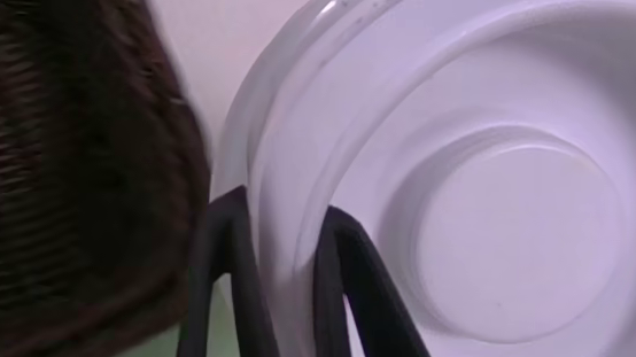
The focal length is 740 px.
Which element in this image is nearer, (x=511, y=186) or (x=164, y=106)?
(x=511, y=186)

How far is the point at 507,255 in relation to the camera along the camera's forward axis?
190mm

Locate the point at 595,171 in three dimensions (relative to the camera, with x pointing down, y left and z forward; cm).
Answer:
(-0.1, -6.7, 19.2)

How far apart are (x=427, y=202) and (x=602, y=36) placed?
0.06 meters

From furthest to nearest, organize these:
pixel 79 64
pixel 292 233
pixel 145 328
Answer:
pixel 79 64, pixel 145 328, pixel 292 233

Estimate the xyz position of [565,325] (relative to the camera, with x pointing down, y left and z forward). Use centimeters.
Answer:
(3.8, -6.2, 19.5)

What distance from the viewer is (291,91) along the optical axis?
0.546 feet

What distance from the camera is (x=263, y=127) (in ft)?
0.56

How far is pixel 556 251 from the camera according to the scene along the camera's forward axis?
19.3 centimetres

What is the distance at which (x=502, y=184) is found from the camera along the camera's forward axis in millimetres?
188

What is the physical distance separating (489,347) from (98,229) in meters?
0.18

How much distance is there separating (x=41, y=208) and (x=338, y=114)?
19.5cm

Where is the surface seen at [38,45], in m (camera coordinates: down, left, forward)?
(-0.062, 0.130, 0.336)

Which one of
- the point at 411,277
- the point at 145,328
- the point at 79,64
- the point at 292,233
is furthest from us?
the point at 79,64

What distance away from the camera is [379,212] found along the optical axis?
0.628ft

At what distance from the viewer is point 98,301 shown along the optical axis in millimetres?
218

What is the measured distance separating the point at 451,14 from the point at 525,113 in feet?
0.13

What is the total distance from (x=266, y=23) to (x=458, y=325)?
216mm

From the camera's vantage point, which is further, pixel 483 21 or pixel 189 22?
pixel 189 22

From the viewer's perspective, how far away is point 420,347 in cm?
12.8

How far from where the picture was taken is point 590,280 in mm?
195

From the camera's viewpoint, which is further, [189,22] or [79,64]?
[189,22]

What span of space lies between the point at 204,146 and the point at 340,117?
2.87 inches
